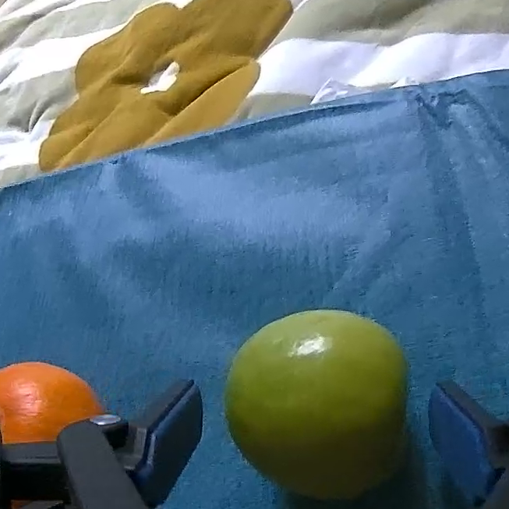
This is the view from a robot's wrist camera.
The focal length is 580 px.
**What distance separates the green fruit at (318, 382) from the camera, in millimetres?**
118 mm.

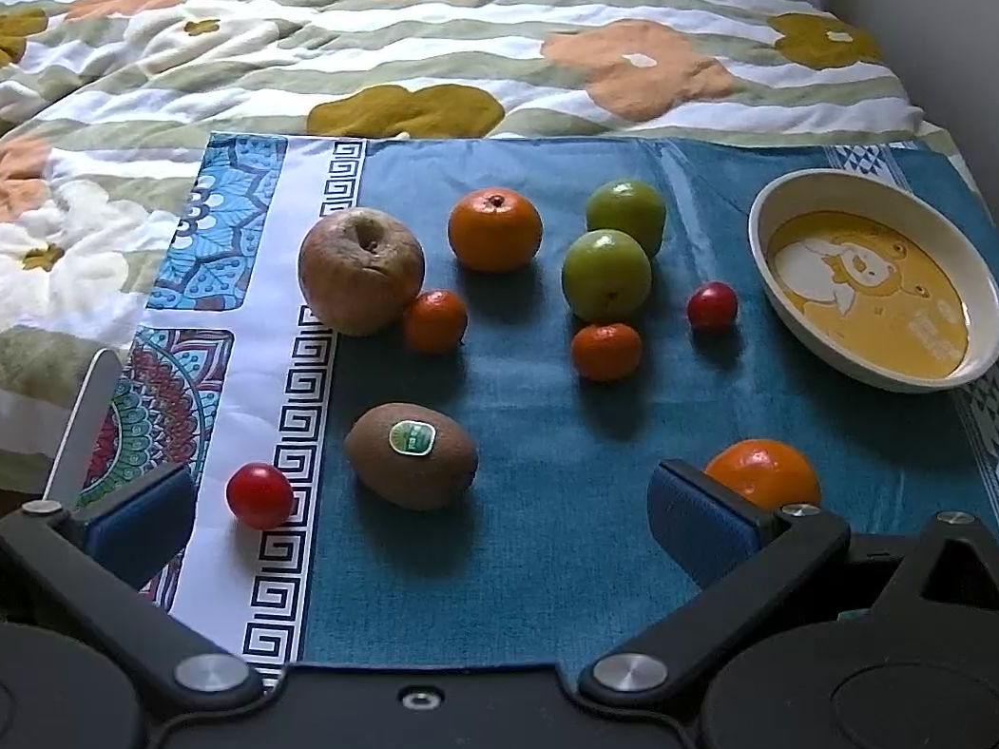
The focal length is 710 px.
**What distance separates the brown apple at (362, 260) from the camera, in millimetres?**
372 mm.

